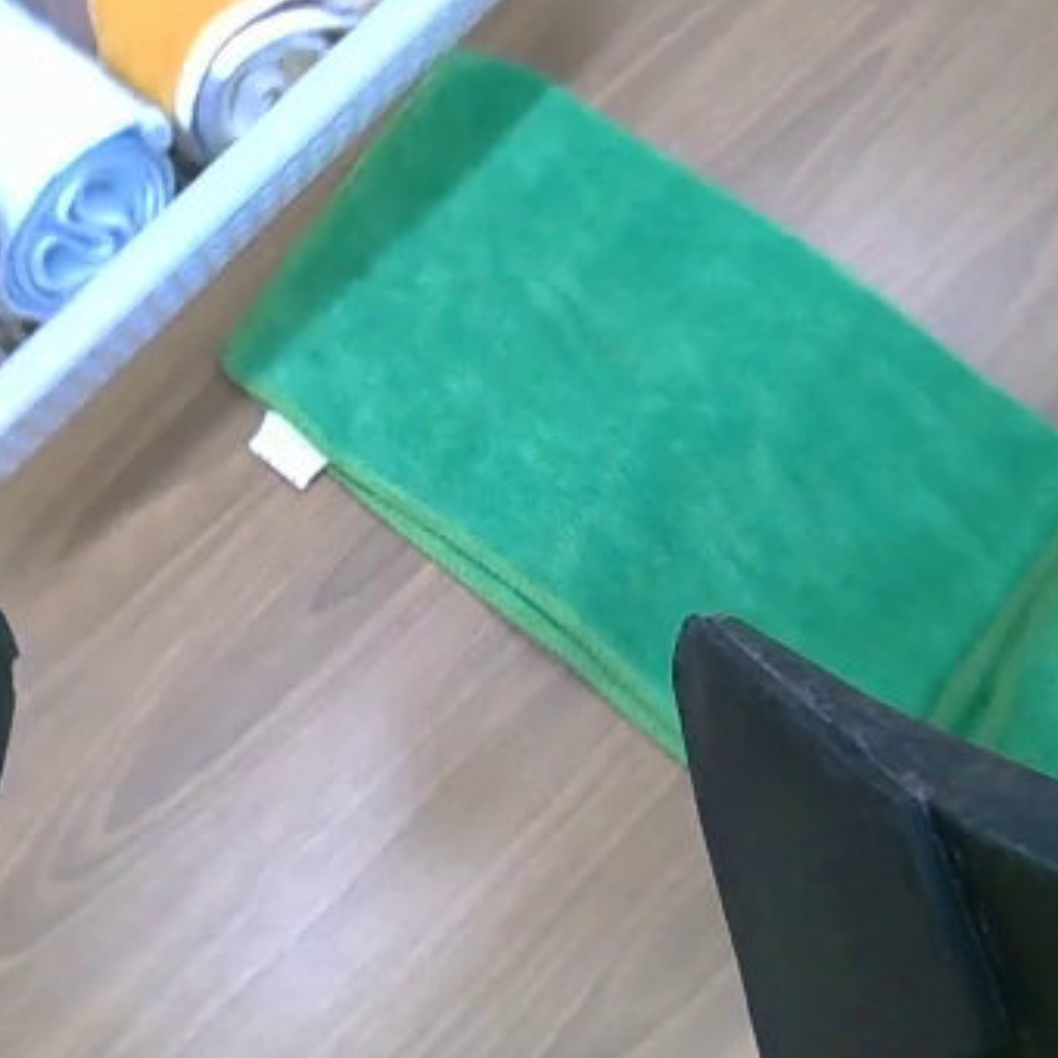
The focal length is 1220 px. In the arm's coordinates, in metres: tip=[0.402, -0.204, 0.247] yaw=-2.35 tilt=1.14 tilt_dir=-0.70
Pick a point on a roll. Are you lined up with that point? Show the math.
Roll: pixel (60, 150)
Where the gripper would land if lowered vertically: (496, 735)
Gap right in the picture ≈ -0.114 m
Gap up in the picture ≈ 0.161 m
Picture right, in the arm's axes = (cos(yaw), sin(yaw)) = (cos(-2.35), sin(-2.35)) = (-0.703, -0.711)
Picture up, in the arm's axes = (-sin(yaw), cos(yaw)) = (0.711, -0.703)
Move = gap right * picture right + gap up * picture up = -0.114 * (-0.703, -0.711) + 0.161 * (0.711, -0.703) = (0.195, -0.032) m
New position = tip + move = (0.402, -0.204) + (0.195, -0.032) = (0.597, -0.236) m
Length of the move = sqrt(0.195^2 + (-0.032)^2) = 0.198 m
Lined up (within 0.02 m)? 0.198 >= 0.02, so no
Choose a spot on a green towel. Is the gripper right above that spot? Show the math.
Green towel: pixel (586, 378)
Where the gripper would land if lowered vertically: (496, 735)
Gap right in the picture ≈ 0.031 m
Gap up in the picture ≈ 0.111 m
Picture right, in the arm's axes = (cos(yaw), sin(yaw)) = (cos(-2.35), sin(-2.35)) = (-0.703, -0.711)
Picture up, in the arm's axes = (-sin(yaw), cos(yaw)) = (0.711, -0.703)
Move = gap right * picture right + gap up * picture up = 0.031 * (-0.703, -0.711) + 0.111 * (0.711, -0.703) = (0.057, -0.100) m
New position = tip + move = (0.402, -0.204) + (0.057, -0.100) = (0.459, -0.304) m
Length of the move = sqrt(0.057^2 + (-0.100)^2) = 0.115 m
Lined up (within 0.02 m)? 0.115 >= 0.02, so no
